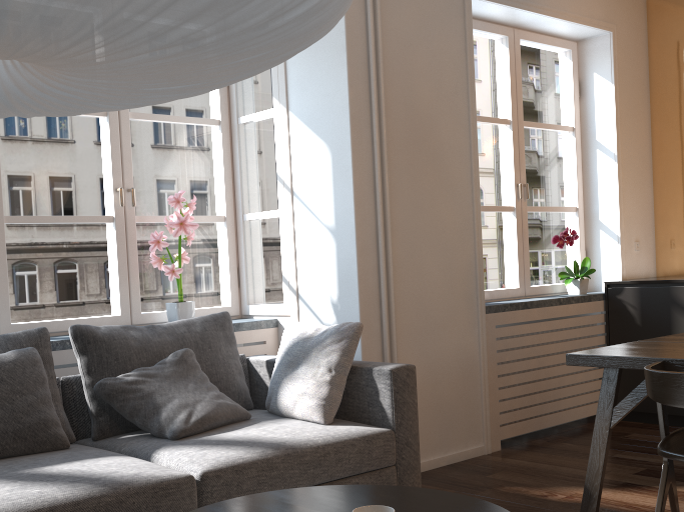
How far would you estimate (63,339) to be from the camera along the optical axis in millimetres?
3887

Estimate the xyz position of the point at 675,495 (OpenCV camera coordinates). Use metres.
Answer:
(1.23, 0.89, 3.29)

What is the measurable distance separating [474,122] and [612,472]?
195cm

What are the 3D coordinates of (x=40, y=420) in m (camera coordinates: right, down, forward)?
(-1.11, 0.61, 3.19)

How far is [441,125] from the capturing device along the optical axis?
471 centimetres

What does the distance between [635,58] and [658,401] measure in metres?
3.72

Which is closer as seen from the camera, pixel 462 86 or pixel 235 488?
pixel 235 488

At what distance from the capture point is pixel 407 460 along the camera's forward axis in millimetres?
3593

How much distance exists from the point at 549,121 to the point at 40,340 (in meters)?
51.4

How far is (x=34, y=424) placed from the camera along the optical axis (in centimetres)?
317

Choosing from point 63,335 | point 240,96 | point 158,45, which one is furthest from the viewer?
point 240,96

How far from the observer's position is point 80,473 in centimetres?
284

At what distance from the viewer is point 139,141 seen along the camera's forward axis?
173 feet

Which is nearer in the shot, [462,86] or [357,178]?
[357,178]

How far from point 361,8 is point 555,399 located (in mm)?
2601

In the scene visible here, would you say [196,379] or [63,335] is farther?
[63,335]

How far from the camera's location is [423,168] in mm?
4597

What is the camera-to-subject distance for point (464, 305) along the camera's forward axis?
4.78 meters

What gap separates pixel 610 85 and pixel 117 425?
3.97 metres

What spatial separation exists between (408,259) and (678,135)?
260 cm

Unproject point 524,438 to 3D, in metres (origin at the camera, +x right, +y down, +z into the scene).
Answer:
(1.07, 1.08, 5.23)

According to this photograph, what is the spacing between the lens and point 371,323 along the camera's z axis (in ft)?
14.1

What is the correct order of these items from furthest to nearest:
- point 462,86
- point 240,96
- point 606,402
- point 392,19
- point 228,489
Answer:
point 240,96 → point 462,86 → point 392,19 → point 606,402 → point 228,489
